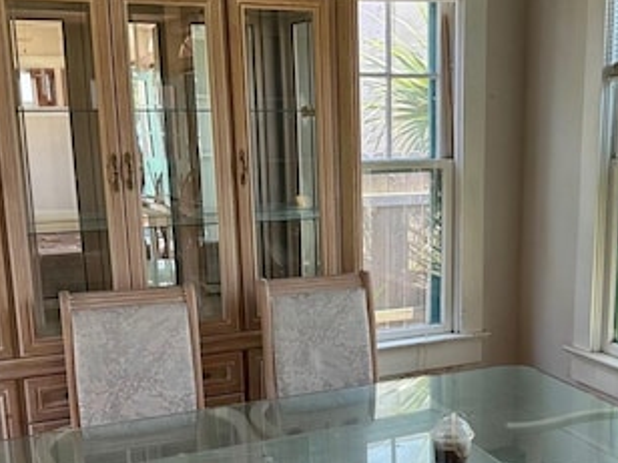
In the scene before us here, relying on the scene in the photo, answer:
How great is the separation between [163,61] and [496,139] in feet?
4.78

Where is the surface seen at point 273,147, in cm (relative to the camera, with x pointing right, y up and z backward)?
(-11, 28, -312)

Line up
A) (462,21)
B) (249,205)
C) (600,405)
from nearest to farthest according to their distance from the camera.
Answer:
(600,405) → (249,205) → (462,21)

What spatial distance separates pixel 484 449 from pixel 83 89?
1.64 metres

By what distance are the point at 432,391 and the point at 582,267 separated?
1.09 m

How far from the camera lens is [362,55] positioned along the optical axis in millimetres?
3550

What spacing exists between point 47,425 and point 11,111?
96 centimetres

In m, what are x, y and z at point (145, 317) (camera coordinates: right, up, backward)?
(-0.47, -0.25, -2.67)

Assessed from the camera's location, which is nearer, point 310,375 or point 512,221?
point 310,375

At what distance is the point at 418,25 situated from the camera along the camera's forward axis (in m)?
3.61

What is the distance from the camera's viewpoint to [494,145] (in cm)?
373

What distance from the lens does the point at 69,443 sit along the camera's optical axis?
2.32 meters

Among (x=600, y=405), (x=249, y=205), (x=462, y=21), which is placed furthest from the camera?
(x=462, y=21)

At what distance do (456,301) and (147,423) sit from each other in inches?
66.4

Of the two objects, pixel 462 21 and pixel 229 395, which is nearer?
pixel 229 395

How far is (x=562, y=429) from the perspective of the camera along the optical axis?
7.53 feet

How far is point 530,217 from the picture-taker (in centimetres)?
376

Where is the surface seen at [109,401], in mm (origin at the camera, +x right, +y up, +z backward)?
(-568, -491, -2617)

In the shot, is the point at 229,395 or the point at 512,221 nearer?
the point at 229,395

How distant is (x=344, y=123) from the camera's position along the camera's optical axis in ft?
10.2

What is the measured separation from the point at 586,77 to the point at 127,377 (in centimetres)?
200

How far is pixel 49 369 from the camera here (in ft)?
9.32

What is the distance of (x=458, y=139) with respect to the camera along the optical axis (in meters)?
3.66
